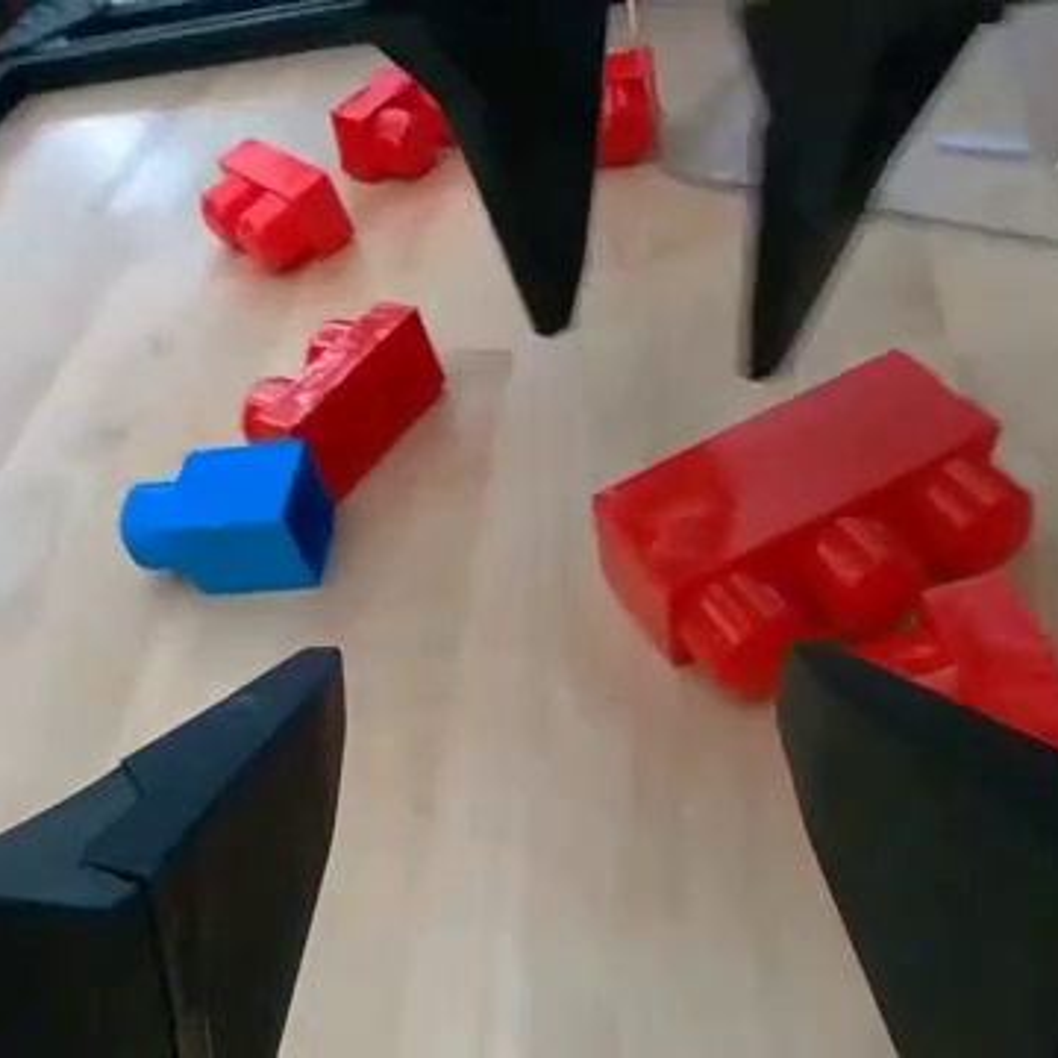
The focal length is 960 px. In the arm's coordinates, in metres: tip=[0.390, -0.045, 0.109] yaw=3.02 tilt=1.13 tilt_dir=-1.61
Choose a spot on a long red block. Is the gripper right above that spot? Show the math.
Long red block: at (780, 539)
Spot straight below the gripper: (623, 1025)
Offset right in the image ~ 0.049 m
Offset up in the image ~ 0.093 m
Image right, in the arm's axes = (cos(yaw), sin(yaw)) = (cos(3.02), sin(3.02)) = (-0.993, 0.121)
Image up, in the arm's axes = (-sin(yaw), cos(yaw)) = (-0.121, -0.993)
Move = offset right * image right + offset up * image up = 0.049 * (-0.993, 0.121) + 0.093 * (-0.121, -0.993) = (-0.060, -0.086) m
Goal = tip + move = (0.390, -0.045) + (-0.060, -0.086) = (0.330, -0.131) m
Length of the move = sqrt((-0.060)**2 + (-0.086)**2) = 0.105 m
Lined up (within 0.02 m)? 0.105 >= 0.02, so no
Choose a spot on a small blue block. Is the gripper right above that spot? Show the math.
Small blue block: at (233, 527)
Spot straight below the gripper: (623, 1025)
Offset right in the image ~ -0.092 m
Offset up in the image ~ 0.125 m
Image right, in the arm's axes = (cos(yaw), sin(yaw)) = (cos(3.02), sin(3.02)) = (-0.993, 0.121)
Image up, in the arm's axes = (-sin(yaw), cos(yaw)) = (-0.121, -0.993)
Move = offset right * image right + offset up * image up = -0.092 * (-0.993, 0.121) + 0.125 * (-0.121, -0.993) = (0.076, -0.135) m
Goal = tip + move = (0.390, -0.045) + (0.076, -0.135) = (0.466, -0.180) m
Length of the move = sqrt(0.076**2 + (-0.135)**2) = 0.155 m
Lined up (within 0.02 m)? 0.155 >= 0.02, so no
